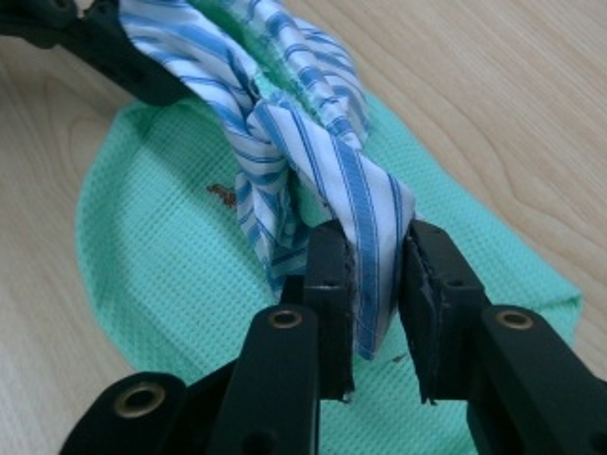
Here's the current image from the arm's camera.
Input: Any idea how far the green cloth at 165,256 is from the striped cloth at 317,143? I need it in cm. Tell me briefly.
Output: About 9.3 cm.
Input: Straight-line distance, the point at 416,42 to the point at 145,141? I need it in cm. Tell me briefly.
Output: Estimated: 13.3 cm.
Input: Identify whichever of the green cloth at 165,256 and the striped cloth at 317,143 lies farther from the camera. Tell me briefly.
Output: The green cloth, I'd say.
